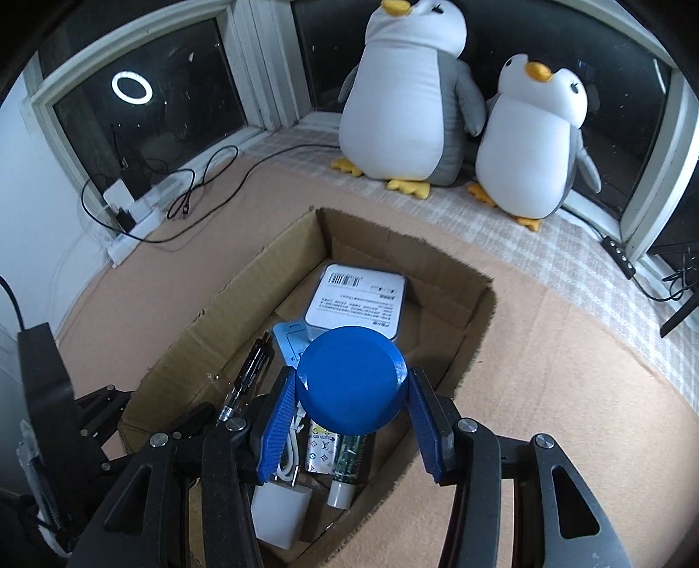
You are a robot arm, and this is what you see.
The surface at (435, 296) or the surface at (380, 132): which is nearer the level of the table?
the surface at (435, 296)
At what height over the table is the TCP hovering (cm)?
7.6 cm
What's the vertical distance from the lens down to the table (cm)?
20.4 cm
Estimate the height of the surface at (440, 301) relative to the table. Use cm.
2.1 cm
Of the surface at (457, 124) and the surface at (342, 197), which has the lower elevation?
the surface at (342, 197)
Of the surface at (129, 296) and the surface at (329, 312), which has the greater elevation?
the surface at (329, 312)
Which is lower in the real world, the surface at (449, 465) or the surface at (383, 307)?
the surface at (383, 307)
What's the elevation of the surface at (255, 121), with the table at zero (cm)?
3.6 cm
